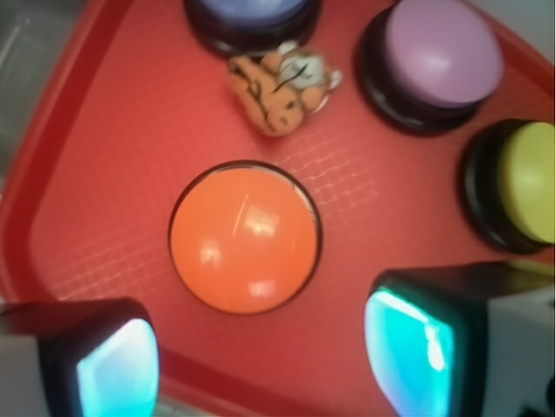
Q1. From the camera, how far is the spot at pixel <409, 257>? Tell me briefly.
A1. 0.179m, roughly.

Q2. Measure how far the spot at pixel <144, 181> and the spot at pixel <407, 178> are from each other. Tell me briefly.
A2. About 0.167m.

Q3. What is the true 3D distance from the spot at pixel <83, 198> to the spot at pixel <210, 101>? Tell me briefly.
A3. ~0.101m

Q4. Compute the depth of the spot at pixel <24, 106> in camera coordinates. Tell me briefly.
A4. It's roughly 0.184m from the lens.

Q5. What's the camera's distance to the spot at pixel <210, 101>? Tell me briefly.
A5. Estimated at 0.181m.

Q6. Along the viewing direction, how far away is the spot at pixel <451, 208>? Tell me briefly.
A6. Approximately 0.181m.

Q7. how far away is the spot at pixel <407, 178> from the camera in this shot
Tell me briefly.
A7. Its depth is about 0.182m.

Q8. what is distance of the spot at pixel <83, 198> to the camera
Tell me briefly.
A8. The depth is 0.176m.

